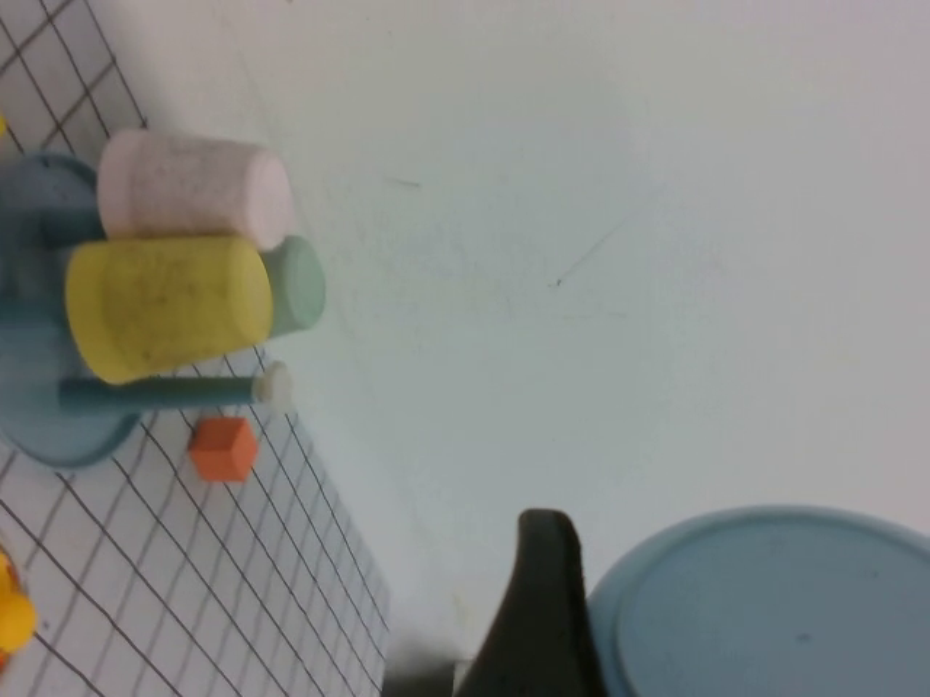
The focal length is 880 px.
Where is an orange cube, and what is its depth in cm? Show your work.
Pixel: (223, 449)
Endpoints: (188, 446), (256, 451)
Span in the image = sqrt((256 - 188)^2 + (451 - 446)^2) = 68 px
Real span ≈ 5.5 cm
Depth = focal length * real span / span in the image = 880 * 5.5 / 68 = 71.2 cm
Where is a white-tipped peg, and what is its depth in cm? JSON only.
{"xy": [191, 386], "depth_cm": 56.1}
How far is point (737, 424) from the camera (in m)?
0.84
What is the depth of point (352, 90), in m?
0.68
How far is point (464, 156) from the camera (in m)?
0.70
